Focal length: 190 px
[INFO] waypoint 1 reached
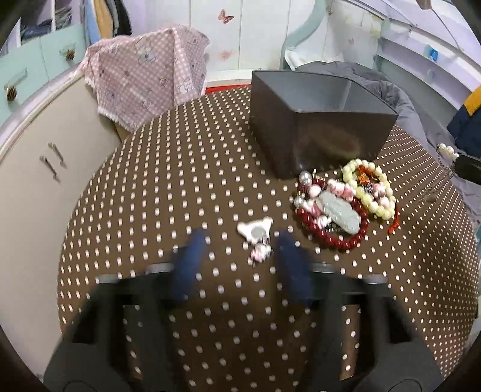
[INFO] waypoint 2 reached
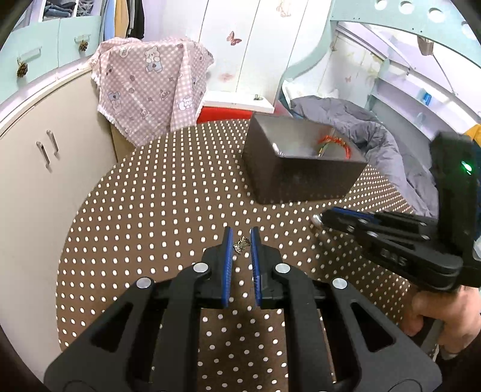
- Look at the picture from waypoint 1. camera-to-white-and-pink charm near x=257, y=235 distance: 125 millimeters
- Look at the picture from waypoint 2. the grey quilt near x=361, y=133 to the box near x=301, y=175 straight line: 1111 millimeters
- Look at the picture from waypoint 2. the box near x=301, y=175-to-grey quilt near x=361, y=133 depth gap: 794 millimeters
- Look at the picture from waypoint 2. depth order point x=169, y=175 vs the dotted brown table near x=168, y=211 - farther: point x=169, y=175
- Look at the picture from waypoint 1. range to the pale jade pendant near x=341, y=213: 123 millimeters
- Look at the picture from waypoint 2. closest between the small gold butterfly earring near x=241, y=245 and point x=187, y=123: the small gold butterfly earring near x=241, y=245
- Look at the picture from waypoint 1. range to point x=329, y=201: 127 millimeters
